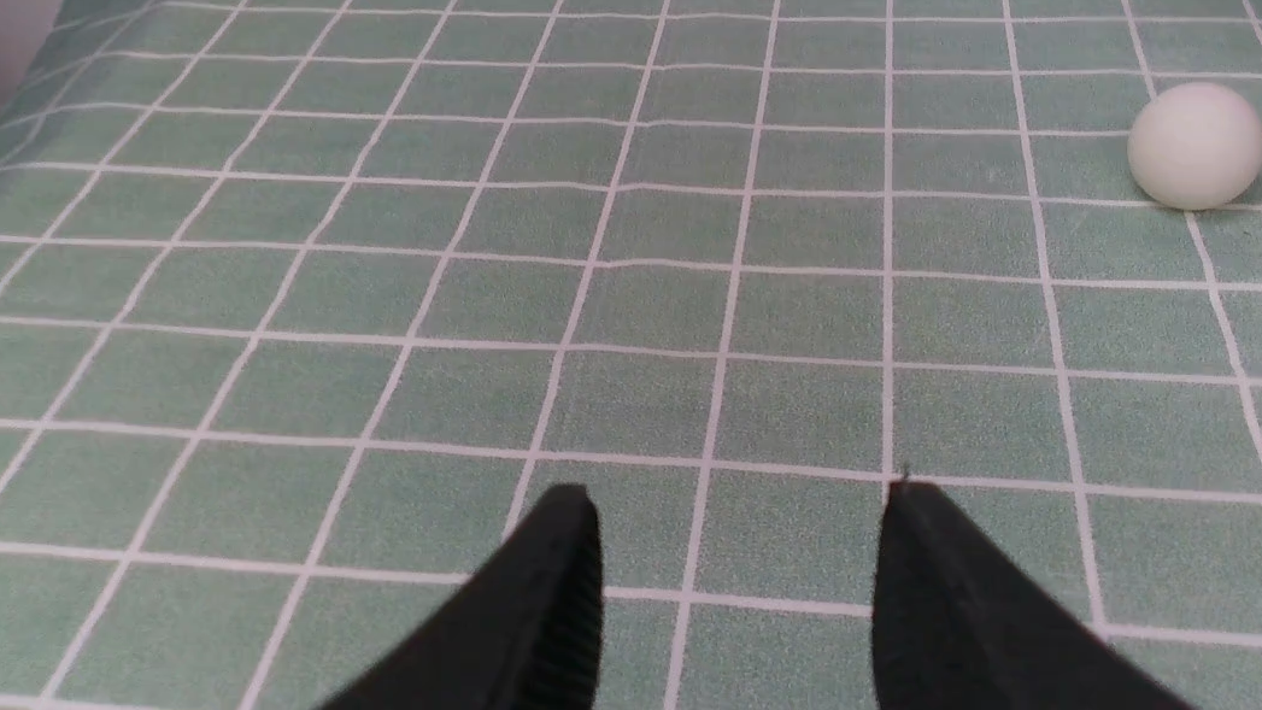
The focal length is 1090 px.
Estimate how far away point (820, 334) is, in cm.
32.8
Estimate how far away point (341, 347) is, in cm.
33.3
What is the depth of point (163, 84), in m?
0.445
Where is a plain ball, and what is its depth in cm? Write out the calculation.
Pixel: (1196, 135)
Endpoints: (1197, 82), (1197, 209)
Span in pixels = 209 - 82 = 127 px
True span: about 4.0 cm
Distance = focal length * true span / span in pixels = 1090 * 4.0 / 127 = 34.3 cm
